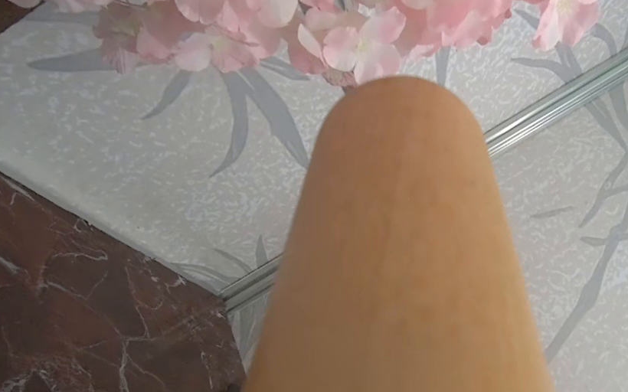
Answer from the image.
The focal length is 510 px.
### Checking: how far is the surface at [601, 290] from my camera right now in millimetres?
That's 723mm.

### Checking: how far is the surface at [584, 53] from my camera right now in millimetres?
That's 840mm.

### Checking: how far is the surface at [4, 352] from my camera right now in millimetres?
That's 470mm.

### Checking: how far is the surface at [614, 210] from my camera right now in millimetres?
That's 770mm.

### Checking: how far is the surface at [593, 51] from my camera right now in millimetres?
That's 845mm.

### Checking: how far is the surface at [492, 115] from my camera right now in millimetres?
That's 864mm.

